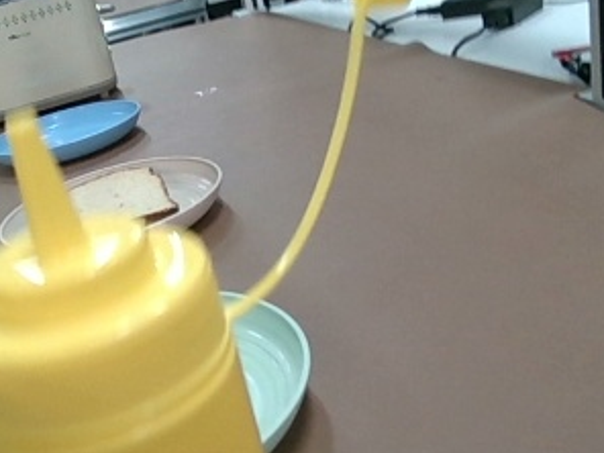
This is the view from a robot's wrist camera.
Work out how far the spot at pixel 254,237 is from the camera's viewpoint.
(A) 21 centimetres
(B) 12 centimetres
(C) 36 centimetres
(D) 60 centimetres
D
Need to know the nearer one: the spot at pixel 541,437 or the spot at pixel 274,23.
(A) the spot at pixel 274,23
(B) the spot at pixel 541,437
B
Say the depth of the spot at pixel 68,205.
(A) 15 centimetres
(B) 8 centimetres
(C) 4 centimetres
A
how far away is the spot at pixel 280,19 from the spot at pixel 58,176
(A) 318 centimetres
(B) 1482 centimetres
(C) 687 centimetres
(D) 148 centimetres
D
